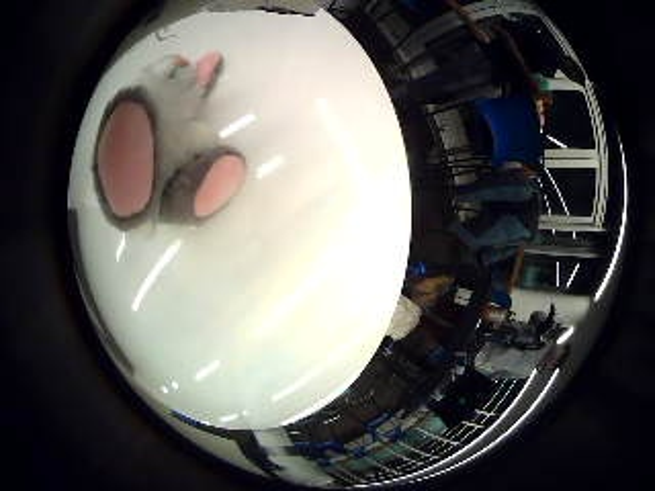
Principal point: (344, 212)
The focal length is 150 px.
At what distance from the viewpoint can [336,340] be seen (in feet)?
0.582

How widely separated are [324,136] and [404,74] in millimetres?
2111

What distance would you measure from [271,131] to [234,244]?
0.113 m

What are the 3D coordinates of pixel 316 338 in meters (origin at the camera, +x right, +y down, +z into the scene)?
(-0.042, 0.169, 0.161)

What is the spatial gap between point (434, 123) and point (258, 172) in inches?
73.23

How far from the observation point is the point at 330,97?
6.40 inches

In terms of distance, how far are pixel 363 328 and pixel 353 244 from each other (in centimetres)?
14.5

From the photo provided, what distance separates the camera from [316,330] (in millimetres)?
161

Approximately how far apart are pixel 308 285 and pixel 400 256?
0.493ft

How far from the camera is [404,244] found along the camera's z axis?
0.784ft

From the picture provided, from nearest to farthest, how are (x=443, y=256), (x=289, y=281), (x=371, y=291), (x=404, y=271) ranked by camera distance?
(x=289, y=281) → (x=371, y=291) → (x=404, y=271) → (x=443, y=256)

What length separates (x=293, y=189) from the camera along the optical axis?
5.79 inches

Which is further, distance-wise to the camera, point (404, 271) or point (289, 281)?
point (404, 271)

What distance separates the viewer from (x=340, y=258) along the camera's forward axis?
17.8 centimetres

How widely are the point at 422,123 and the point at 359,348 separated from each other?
6.864ft

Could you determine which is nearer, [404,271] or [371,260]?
[371,260]

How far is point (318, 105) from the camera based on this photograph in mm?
155

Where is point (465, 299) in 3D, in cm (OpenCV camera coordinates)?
(179.6, 137.9, 174.5)

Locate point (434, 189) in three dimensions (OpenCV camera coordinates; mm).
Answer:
(1055, -247, 1708)

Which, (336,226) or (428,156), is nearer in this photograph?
(336,226)

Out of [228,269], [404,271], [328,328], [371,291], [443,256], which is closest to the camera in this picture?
[228,269]

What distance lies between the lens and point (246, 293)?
0.401 feet

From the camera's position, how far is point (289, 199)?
0.146 metres
